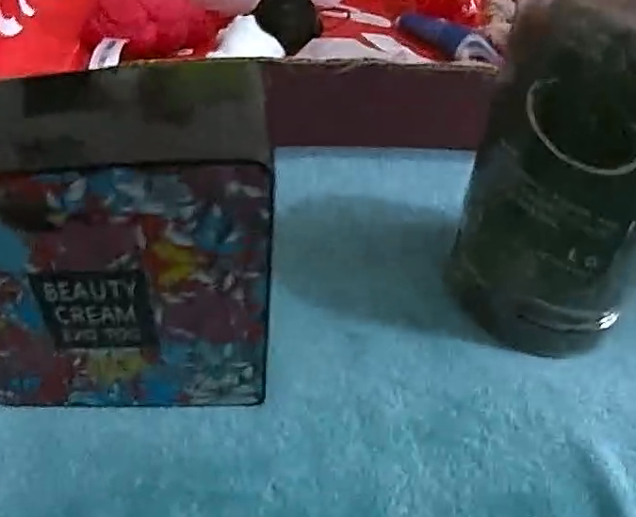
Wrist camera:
Say the depth of the surface at (534, 413).
(A) 1095 millimeters
(B) 273 millimeters
(C) 136 millimeters
(D) 546 millimeters
-> (C)
Could you estimate how far the surface at (345, 177) is from the camera?
(A) 211 millimeters
(B) 145 millimeters
-> (A)
Guess how far the surface at (384, 365) is from the lens.
(A) 62 millimeters
(B) 41 millimeters
(C) 144 millimeters
(D) 94 millimeters
-> (C)
What's the camera depth reading for the surface at (137, 154)?
(A) 190 millimeters
(B) 414 millimeters
(C) 88 millimeters
(D) 40 millimeters
-> (C)
Where along the depth axis is the surface at (183, 358), counting from the camera?
(A) 118 millimeters
(B) 256 millimeters
-> (A)
Which has the larger depth value, the surface at (101, 83) or the surface at (349, 101)?
(A) the surface at (349, 101)
(B) the surface at (101, 83)
-> (A)
What's the as-the-crow-flies distance from the surface at (534, 413) to the surface at (349, 101)?
(A) 186 millimeters
(B) 405 millimeters
(C) 126 millimeters
(D) 274 millimeters
-> (C)
